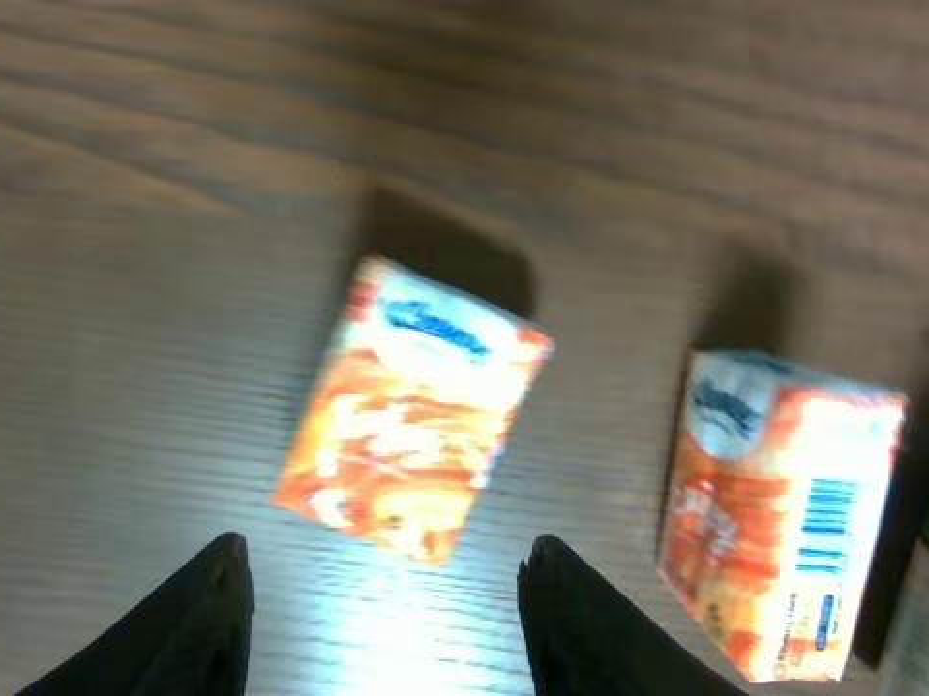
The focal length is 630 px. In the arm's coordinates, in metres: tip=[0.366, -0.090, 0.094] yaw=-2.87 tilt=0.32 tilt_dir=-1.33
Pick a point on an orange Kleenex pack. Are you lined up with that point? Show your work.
Orange Kleenex pack: at (788, 428)
Where the gripper would land: (376, 445)
Gap right in the picture ≈ 0.096 m
Gap up in the picture ≈ 0.010 m
Picture right, in the arm's axes = (cos(yaw), sin(yaw)) = (cos(-2.87), sin(-2.87)) = (-0.963, -0.268)
Picture up, in the arm's axes = (-sin(yaw), cos(yaw)) = (0.268, -0.963)
Move = gap right × picture right + gap up × picture up = 0.096 × (-0.963, -0.268) + 0.010 × (0.268, -0.963) = (-0.090, -0.035) m
New position = tip + move = (0.366, -0.090) + (-0.090, -0.035) = (0.276, -0.125) m
Length of the move = √((-0.090)² + (-0.035)²) = 0.097 m
Lined up (within 0.02 m)? 0.097 ≥ 0.02, so no
